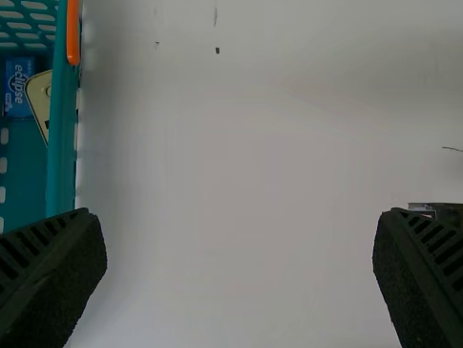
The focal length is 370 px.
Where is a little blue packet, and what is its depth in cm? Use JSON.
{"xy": [17, 88], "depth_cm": 44.8}
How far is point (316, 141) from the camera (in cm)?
36.5
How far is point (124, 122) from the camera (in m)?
0.345
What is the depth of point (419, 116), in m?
0.380
